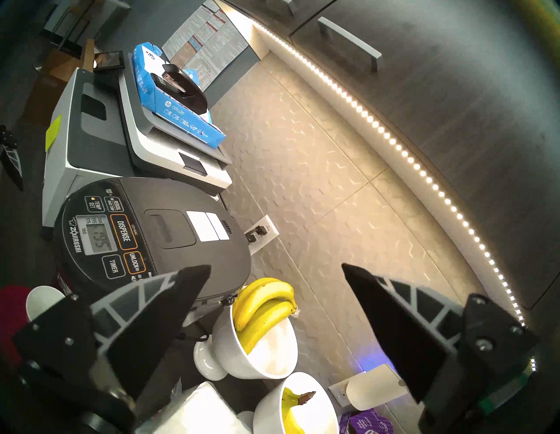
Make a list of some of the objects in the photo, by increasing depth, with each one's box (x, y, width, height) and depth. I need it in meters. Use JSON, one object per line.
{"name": "yellow banana", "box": [282, 387, 34, 47], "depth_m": 0.371}
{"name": "white printer", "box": [42, 56, 190, 182], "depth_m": 0.409}
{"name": "white bowl", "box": [253, 372, 86, 62], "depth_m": 0.441}
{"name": "black stapler", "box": [150, 63, 58, 52], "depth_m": 0.447}
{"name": "blue paper package", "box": [133, 42, 93, 107], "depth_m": 0.460}
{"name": "yellow banana", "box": [237, 299, 55, 55], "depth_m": 0.467}
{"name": "yellow banana", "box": [232, 277, 48, 41], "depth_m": 0.488}
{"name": "white bowl", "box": [193, 306, 105, 75], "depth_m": 0.490}
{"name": "yellow banana", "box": [234, 281, 63, 51], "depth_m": 0.517}
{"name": "wall power outlet", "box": [245, 215, 34, 41], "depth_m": 0.652}

